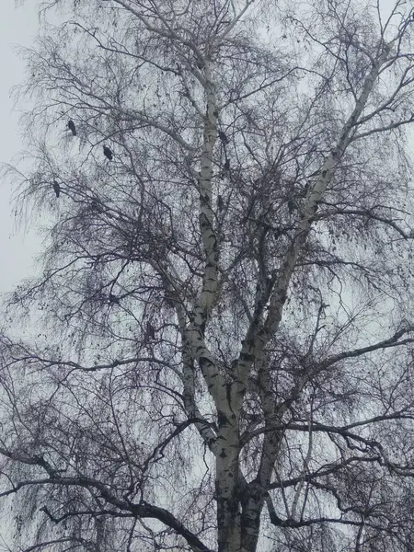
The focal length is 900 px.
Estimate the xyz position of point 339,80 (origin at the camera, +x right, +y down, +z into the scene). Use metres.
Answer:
(1.55, -2.28, 10.45)

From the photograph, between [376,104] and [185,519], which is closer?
[185,519]

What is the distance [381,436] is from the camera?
840 cm

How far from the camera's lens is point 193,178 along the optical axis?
987cm

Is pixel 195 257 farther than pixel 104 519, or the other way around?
pixel 195 257

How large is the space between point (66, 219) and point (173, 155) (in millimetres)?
1520

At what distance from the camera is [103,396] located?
28.0ft

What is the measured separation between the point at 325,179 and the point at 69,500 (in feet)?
13.2

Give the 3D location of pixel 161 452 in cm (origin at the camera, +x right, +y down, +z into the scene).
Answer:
(-41, 160, 814)

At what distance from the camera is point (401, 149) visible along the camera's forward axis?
10070 millimetres

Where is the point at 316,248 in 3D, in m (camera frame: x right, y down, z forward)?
(1.15, -0.28, 9.38)

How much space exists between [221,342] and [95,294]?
145 centimetres

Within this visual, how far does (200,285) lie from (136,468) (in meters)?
2.27

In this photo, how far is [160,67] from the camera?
402 inches

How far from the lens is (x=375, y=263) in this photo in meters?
9.39

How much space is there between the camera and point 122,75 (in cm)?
1084

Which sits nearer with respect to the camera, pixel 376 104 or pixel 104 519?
pixel 104 519

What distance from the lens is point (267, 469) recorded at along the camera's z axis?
8.20 m

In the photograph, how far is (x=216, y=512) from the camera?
808 cm

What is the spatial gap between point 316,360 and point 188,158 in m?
2.88

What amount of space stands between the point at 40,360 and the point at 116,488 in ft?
5.98
